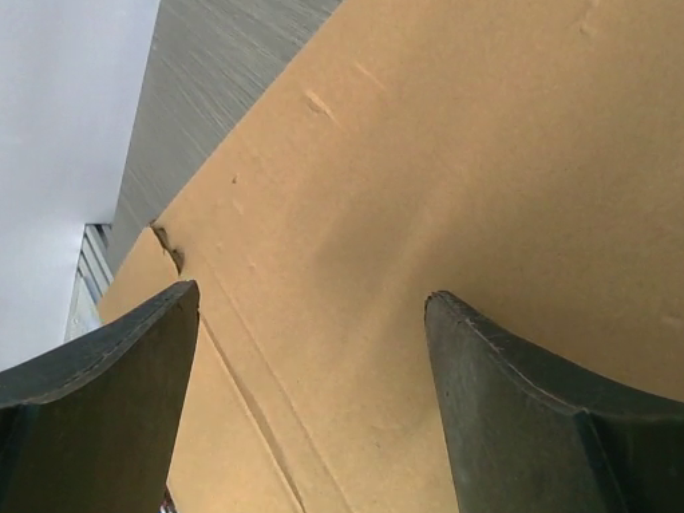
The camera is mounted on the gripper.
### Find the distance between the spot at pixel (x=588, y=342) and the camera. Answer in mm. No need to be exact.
146

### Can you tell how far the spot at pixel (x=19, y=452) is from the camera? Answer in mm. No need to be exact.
61

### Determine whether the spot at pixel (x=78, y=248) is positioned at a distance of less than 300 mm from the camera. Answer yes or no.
no

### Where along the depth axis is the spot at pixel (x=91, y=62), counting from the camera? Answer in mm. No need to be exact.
543

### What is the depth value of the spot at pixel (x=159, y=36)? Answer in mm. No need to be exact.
487

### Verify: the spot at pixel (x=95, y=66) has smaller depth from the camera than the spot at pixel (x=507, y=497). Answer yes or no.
no

